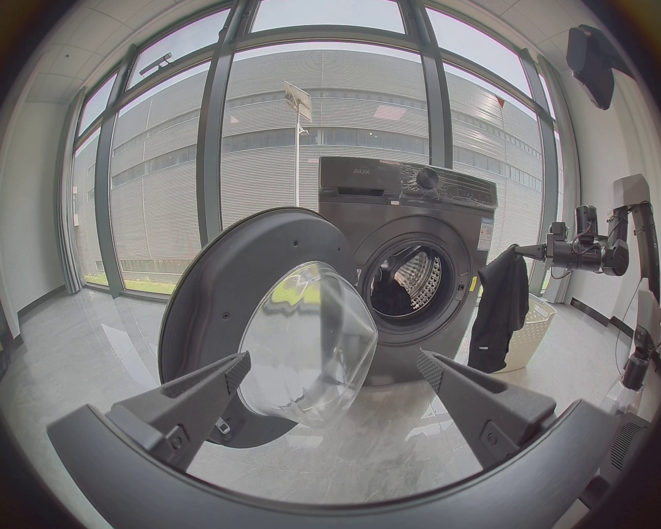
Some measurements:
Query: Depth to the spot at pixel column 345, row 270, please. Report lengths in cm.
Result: 39.7 cm.
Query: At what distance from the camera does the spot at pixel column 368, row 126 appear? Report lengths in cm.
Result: Somewhere near 95.7 cm.
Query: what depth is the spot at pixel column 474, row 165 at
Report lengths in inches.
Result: 37.5 in, roughly.
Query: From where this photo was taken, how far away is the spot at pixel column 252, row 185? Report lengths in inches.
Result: The depth is 41.2 in.
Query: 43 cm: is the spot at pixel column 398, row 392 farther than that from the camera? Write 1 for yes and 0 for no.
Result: 1
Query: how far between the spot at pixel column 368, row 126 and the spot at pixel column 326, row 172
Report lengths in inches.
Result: ~34.5 in
